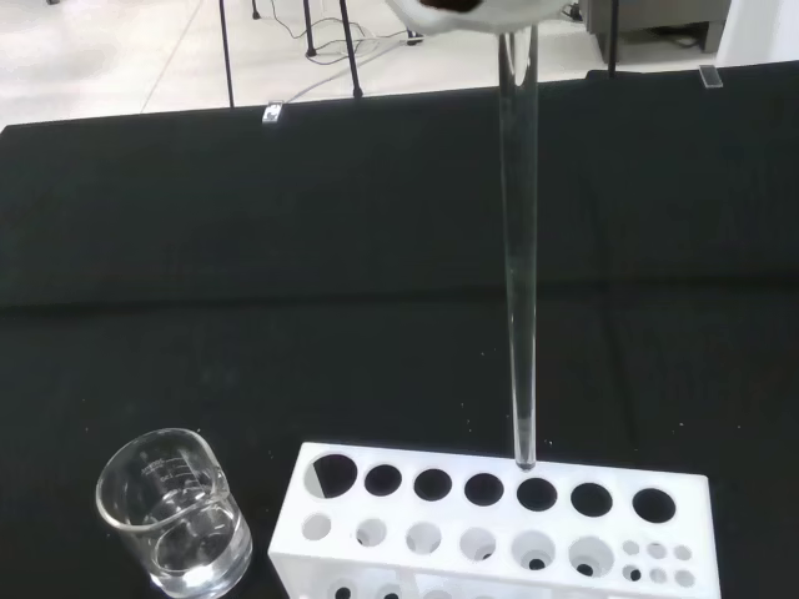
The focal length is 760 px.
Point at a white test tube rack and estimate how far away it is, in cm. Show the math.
Position in the image: (499, 519)
Opposite edges: (277, 521), (712, 521)
Size in pixels = 712 - 277 = 435 px
Physical size: about 23.4 cm
Distance = focal length * physical size / size in pixels = 760 * 23.4 / 435 = 40.9 cm
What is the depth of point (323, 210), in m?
0.77
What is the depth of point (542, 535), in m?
0.40
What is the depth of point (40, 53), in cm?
308.1
